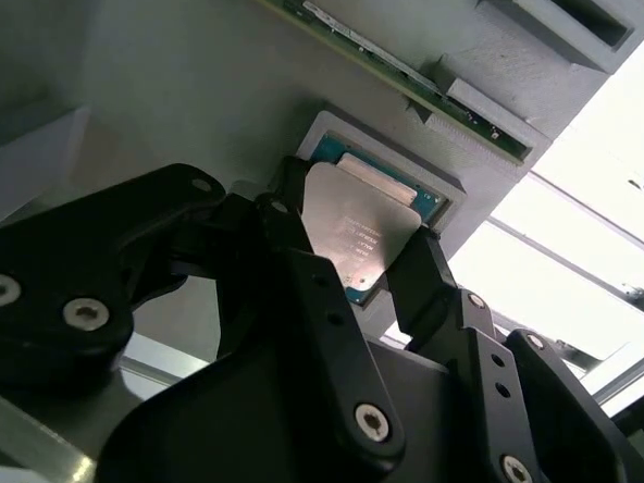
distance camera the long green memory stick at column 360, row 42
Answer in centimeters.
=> Estimated at 12.1cm.
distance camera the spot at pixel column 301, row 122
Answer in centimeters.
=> Estimated at 14.5cm.
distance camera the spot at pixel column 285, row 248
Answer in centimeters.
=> Estimated at 9.3cm.
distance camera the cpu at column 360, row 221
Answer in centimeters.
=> Estimated at 14.3cm.
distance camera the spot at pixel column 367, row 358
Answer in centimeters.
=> Estimated at 7.3cm.
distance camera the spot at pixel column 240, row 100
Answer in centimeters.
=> Estimated at 14.2cm.
